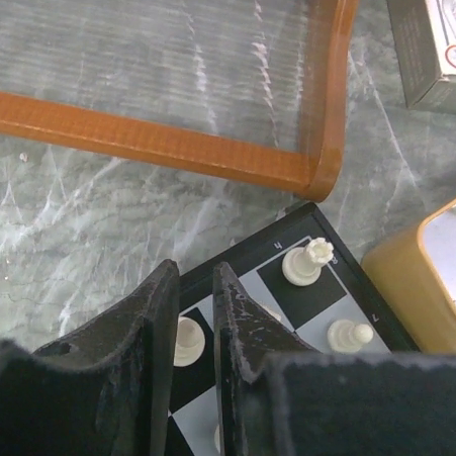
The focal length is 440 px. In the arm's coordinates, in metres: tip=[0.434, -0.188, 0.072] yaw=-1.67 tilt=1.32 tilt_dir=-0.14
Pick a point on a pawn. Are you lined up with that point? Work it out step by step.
Pawn: pixel (188, 340)
Where the gripper would land if it went straight down: (183, 302)
Error right in the picture ≈ 0.003 m
Error up in the picture ≈ -0.017 m
Picture right, in the arm's axes = (cos(yaw), sin(yaw)) = (cos(-1.67), sin(-1.67)) = (-0.099, -0.995)
Picture up, in the arm's axes = (-sin(yaw), cos(yaw)) = (0.995, -0.099)
Move = error right * picture right + error up * picture up = 0.003 * (-0.099, -0.995) + (-0.017) * (0.995, -0.099) = (-0.017, -0.001) m
New position = tip + move = (0.434, -0.188) + (-0.017, -0.001) = (0.417, -0.189) m
Distance to move = sqrt((-0.017)^2 + (-0.001)^2) = 0.017 m
Lined up (within 0.02 m)? 0.017 < 0.02, so yes
